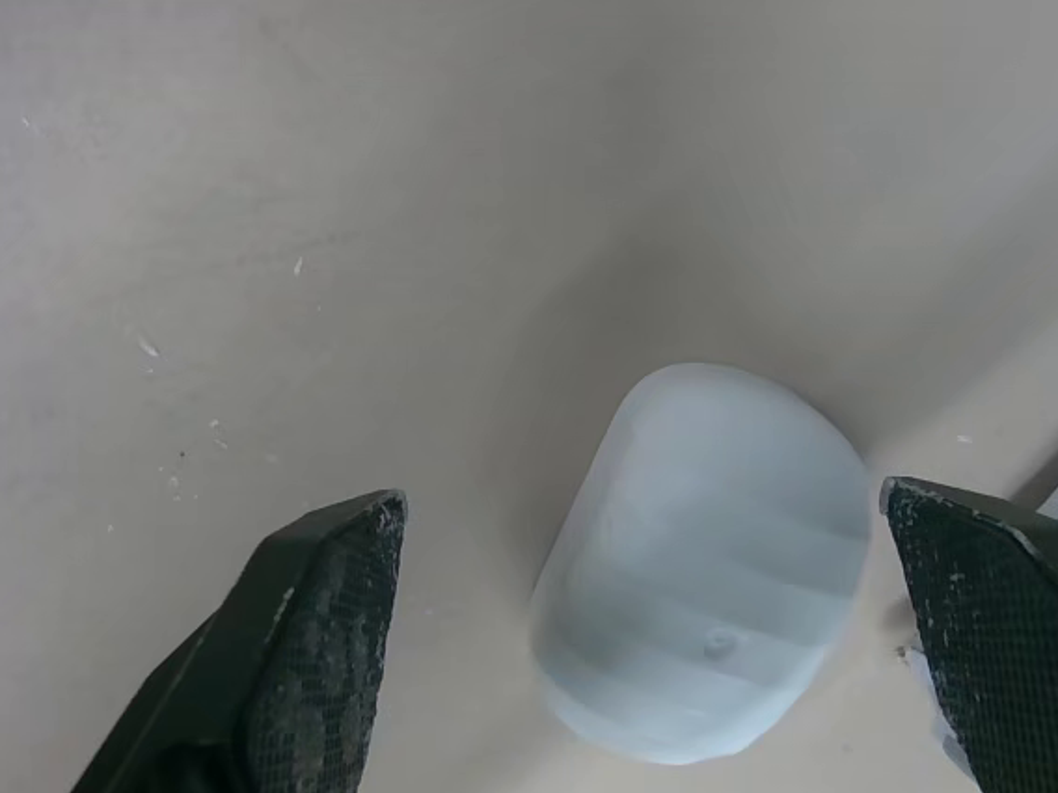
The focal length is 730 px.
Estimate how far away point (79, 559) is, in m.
0.111
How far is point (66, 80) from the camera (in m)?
0.092
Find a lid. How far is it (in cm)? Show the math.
Location: (706, 555)
Edges: (621, 751), (788, 392)
Size in the image = sqrt((788 - 621)^2 + (751 - 392)^2) = 396 px
Physical size: about 5.4 cm
Distance = focal length * physical size / size in the image = 730 * 5.4 / 396 = 10.0 cm
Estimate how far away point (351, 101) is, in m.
0.094
